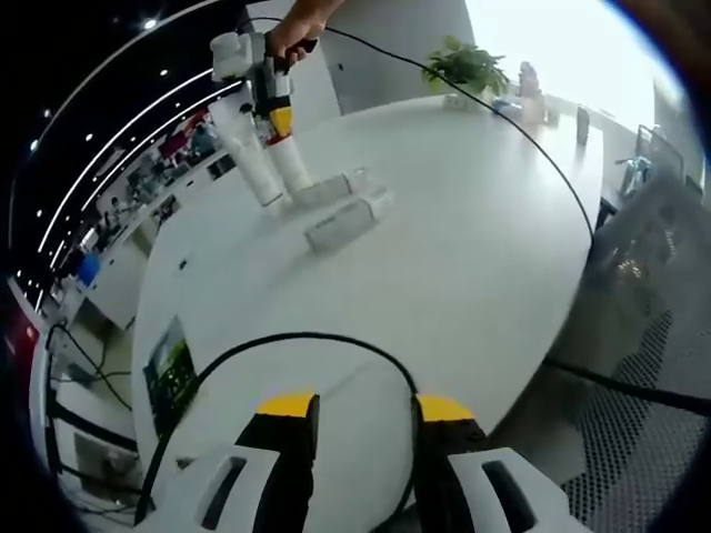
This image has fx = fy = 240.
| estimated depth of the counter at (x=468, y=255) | 22.0 cm. |
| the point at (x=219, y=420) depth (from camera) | 16.6 cm. |
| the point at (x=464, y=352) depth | 16.3 cm. |
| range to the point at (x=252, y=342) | 21.4 cm. |
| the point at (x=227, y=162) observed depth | 239.6 cm. |
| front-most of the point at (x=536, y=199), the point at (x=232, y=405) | The point at (x=232, y=405). |
